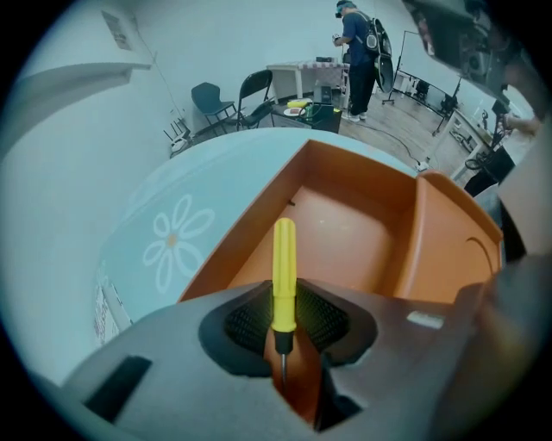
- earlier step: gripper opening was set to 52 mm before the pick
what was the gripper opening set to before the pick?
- it was set to 52 mm.
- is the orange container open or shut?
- it's open, so you can see right inside it.
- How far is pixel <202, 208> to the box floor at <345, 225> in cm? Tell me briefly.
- Just about 19.8 centimeters.
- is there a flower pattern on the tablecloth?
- yes, there's a white flower on it.
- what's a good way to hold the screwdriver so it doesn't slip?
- grip it firmly by the handle
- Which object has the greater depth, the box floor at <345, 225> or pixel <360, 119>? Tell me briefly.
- I'd go with pixel <360, 119>.
